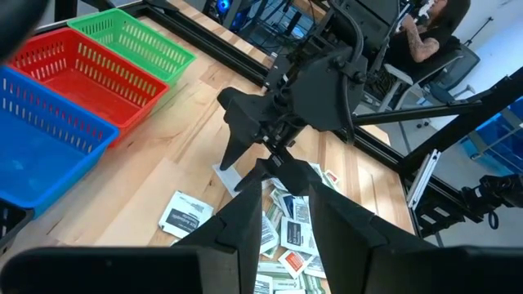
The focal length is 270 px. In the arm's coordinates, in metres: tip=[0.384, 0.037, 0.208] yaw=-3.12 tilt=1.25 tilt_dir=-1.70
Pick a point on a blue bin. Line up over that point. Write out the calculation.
Blue bin: at (57, 138)
Where the gripper would land: below the image
Gap right in the image: about -0.180 m
Gap up in the image: about 0.165 m
Image right, in the arm's axes = (cos(yaw), sin(yaw)) = (cos(-3.12), sin(-3.12)) = (-1.000, -0.022)
Image up, in the arm's axes = (-sin(yaw), cos(yaw)) = (0.022, -1.000)
Move = gap right * image right + gap up * image up = -0.180 * (-1.000, -0.022) + 0.165 * (0.022, -1.000) = (0.184, -0.161) m
Goal = tip + move = (0.384, 0.037) + (0.184, -0.161) = (0.568, -0.124) m
Length of the move = sqrt(0.184^2 + (-0.161)^2) = 0.244 m
Already lined up (within 0.02 m)? 0.244 >= 0.02, so no
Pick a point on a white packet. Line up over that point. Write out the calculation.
White packet: at (188, 212)
Where the gripper would land: below the image
Gap right in the image: about -0.014 m
Gap up in the image: about 0.126 m
Image right, in the arm's axes = (cos(yaw), sin(yaw)) = (cos(-3.12), sin(-3.12)) = (-1.000, -0.022)
Image up, in the arm's axes = (-sin(yaw), cos(yaw)) = (0.022, -1.000)
Move = gap right * image right + gap up * image up = -0.014 * (-1.000, -0.022) + 0.126 * (0.022, -1.000) = (0.017, -0.126) m
Goal = tip + move = (0.384, 0.037) + (0.017, -0.126) = (0.401, -0.089) m
Length of the move = sqrt(0.017^2 + (-0.126)^2) = 0.127 m
Already lined up (within 0.02 m)? 0.127 >= 0.02, so no
